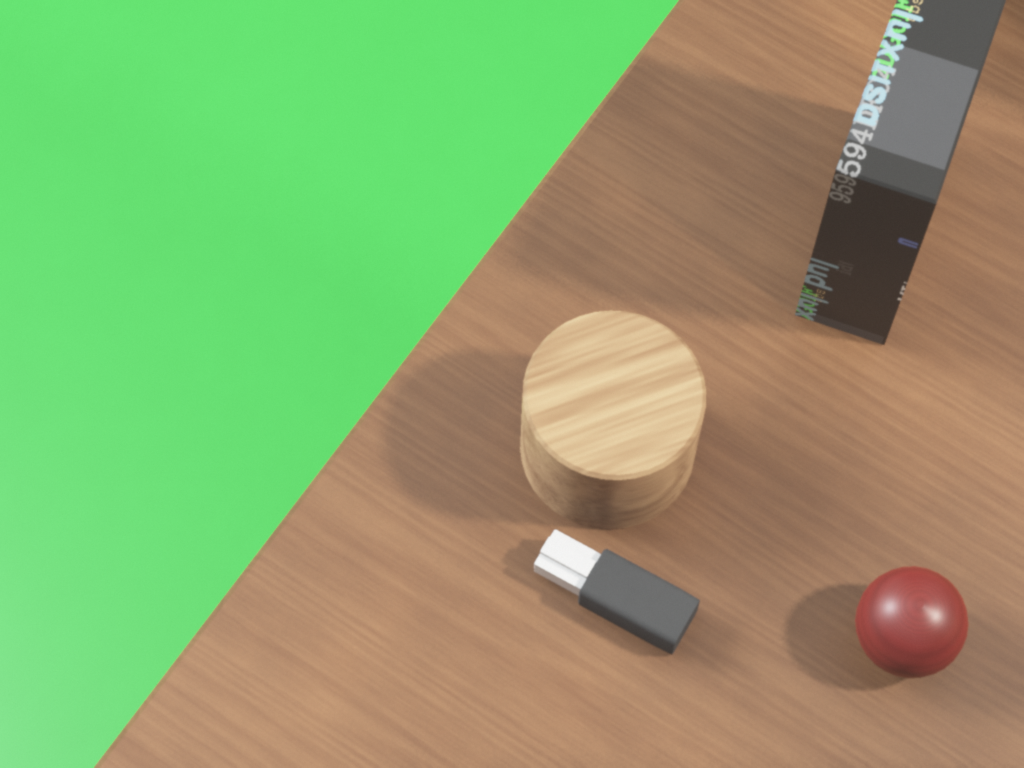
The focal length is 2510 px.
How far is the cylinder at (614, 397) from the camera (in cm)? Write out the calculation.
Physical size ≈ 6.2 cm
Edge pixels: (608, 528), (618, 311)
Size in the image = √((618 − 608)² + (528 − 311)²) = 217 px
Depth = focal length × physical size / size in the image = 2510 × 6.2 / 217 = 71.7 cm
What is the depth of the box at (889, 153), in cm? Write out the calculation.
Physical size ≈ 2.7 cm
Edge pixels: (847, 139), (946, 173)
Size in the image = √((946 − 847)² + (173 − 139)²) = 105 px
Depth = focal length × physical size / size in the image = 2510 × 2.7 / 105 = 64.5 cm
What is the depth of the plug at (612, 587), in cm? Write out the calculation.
Physical size ≈ 4.6 cm
Edge pixels: (542, 549), (687, 628)
Size in the image = √((687 − 542)² + (628 − 549)²) = 165 px
Depth = focal length × physical size / size in the image = 2510 × 4.6 / 165 = 70.0 cm
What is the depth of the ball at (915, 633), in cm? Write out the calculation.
Physical size ≈ 3.0 cm
Edge pixels: (894, 569), (929, 675)
Size in the image = √((929 − 894)² + (675 − 569)²) = 112 px
Depth = focal length × physical size / size in the image = 2510 × 3.0 / 112 = 67.2 cm
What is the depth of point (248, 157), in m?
1.800
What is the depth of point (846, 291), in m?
0.711
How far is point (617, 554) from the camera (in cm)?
69.5
